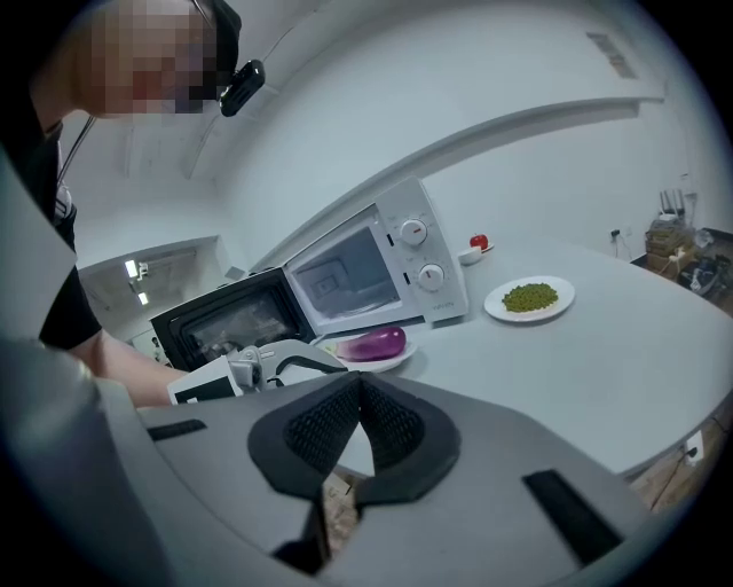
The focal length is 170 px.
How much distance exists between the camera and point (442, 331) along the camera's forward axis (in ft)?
0.939

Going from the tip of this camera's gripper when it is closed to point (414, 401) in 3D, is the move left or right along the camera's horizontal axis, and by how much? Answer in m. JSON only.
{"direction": "right", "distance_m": 0.030}

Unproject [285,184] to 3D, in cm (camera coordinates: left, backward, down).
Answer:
(79.5, -151.4, -107.2)

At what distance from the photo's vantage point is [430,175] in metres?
1.130

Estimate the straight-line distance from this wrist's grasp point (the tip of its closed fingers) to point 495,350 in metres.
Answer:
0.194

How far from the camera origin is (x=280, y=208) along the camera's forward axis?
1642 millimetres

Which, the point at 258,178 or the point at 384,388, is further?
the point at 258,178

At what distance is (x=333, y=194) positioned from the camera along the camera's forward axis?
1.363 meters

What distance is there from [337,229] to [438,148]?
1.267 m

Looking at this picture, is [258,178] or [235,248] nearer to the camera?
[258,178]

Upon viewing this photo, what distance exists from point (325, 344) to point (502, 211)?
4.704ft

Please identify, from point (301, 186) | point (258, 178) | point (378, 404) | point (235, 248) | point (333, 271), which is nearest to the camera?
point (378, 404)

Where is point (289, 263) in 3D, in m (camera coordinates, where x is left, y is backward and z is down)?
(0.214, -0.469, -0.075)

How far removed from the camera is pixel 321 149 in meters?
1.254

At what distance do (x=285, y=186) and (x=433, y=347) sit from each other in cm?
192.9

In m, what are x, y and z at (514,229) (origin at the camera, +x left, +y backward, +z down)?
(-1.114, -1.001, -0.439)

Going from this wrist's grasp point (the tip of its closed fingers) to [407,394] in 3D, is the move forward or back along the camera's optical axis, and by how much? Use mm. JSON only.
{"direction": "back", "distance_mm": 32}

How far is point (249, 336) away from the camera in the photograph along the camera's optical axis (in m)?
0.371

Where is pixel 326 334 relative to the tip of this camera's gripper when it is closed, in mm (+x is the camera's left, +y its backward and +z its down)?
(104, -395, 81)

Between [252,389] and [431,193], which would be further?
[431,193]

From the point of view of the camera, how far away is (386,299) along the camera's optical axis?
448 mm

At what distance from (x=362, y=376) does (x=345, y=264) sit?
62.4cm

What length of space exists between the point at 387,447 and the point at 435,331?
0.253m

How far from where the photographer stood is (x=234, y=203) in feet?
6.348

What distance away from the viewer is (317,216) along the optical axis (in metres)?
1.537

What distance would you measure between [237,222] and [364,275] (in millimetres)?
2383

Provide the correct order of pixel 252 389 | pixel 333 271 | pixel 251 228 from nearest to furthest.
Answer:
pixel 252 389 → pixel 333 271 → pixel 251 228
